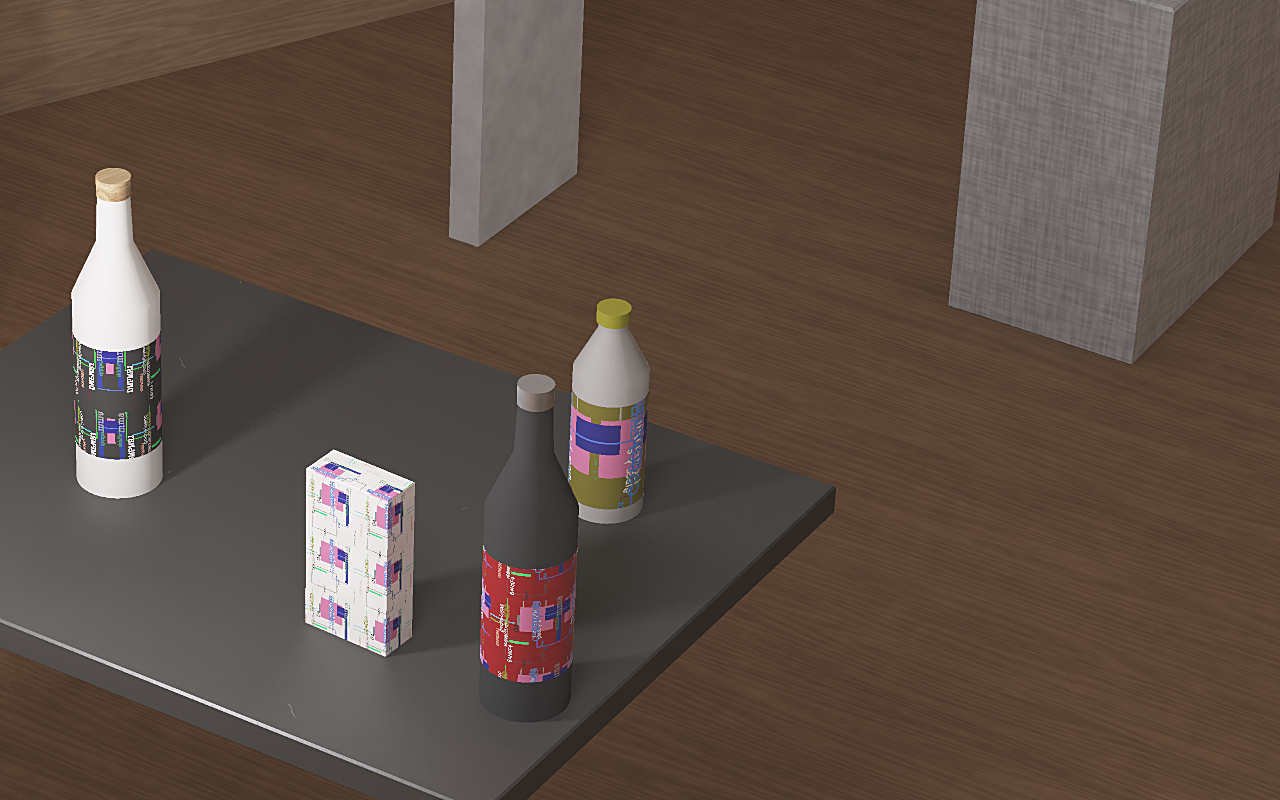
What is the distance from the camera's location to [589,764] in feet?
15.622

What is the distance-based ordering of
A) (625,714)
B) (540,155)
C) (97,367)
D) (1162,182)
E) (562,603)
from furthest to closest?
(540,155), (1162,182), (625,714), (97,367), (562,603)

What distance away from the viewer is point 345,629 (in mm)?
3603

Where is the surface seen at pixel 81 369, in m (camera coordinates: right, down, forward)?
(-0.484, -0.026, 3.727)

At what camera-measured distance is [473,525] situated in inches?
148.37

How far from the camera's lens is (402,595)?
3580mm

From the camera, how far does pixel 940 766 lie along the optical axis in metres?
4.788

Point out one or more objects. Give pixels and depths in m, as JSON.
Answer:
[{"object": "bottle", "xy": [529, 570], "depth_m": 3.442}]

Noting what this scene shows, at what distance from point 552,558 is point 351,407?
538 millimetres

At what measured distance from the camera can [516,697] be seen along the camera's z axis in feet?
11.505

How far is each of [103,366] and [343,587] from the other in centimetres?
31.2

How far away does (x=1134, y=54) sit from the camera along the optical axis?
17.550 ft

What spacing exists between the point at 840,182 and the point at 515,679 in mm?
2540

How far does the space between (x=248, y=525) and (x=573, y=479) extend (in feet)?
0.942

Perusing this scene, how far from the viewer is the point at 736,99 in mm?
6154

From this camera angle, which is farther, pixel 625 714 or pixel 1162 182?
pixel 1162 182

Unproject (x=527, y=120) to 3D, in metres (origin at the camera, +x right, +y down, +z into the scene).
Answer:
(-0.151, -0.374, 5.758)

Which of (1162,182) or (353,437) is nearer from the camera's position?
(353,437)
